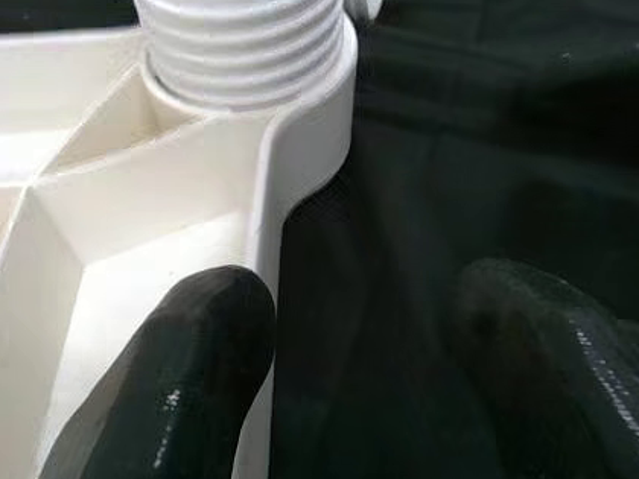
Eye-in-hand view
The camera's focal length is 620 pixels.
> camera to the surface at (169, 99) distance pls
0.179 meters
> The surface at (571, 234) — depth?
0.194 meters
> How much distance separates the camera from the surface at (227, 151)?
0.176 meters
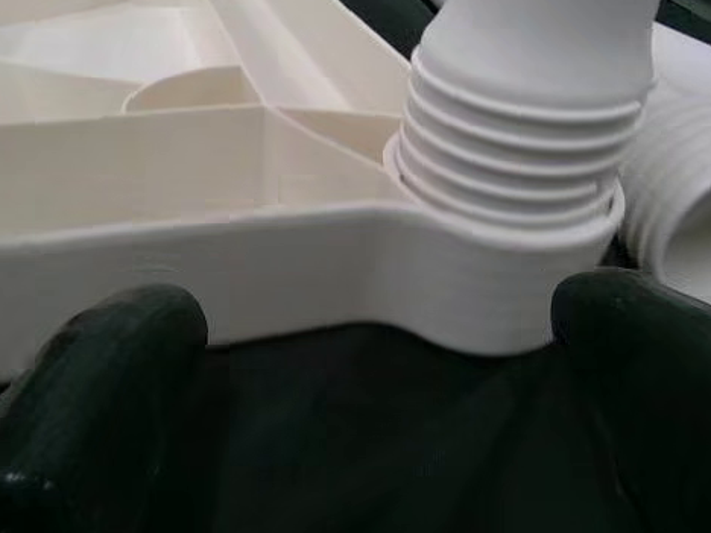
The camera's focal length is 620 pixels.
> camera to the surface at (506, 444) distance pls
0.128 meters
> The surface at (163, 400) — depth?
0.075 meters
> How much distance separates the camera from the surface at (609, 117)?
0.114 meters
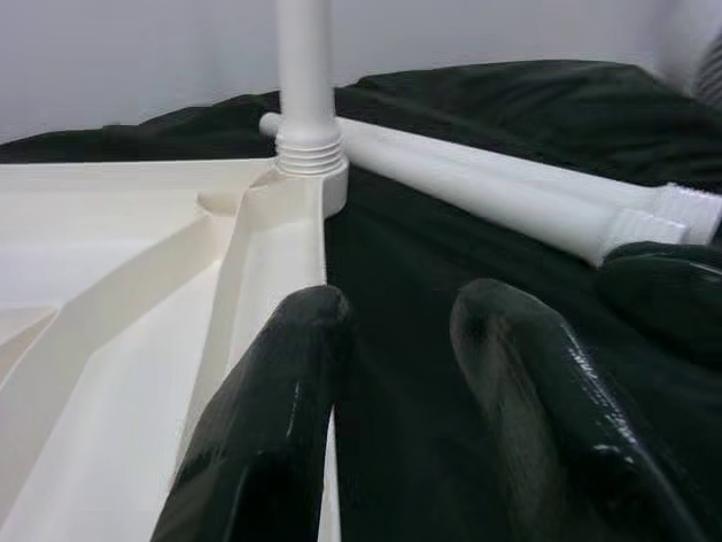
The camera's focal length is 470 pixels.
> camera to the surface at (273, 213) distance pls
0.318 meters
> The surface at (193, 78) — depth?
0.566 meters
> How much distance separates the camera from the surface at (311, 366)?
0.068 meters
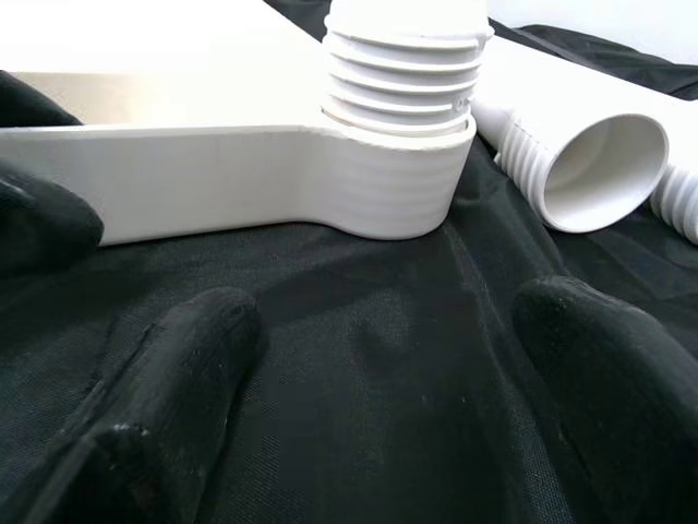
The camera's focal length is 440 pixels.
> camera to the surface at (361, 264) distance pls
0.151 meters
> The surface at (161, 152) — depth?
0.120 meters
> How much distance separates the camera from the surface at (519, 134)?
0.181 meters
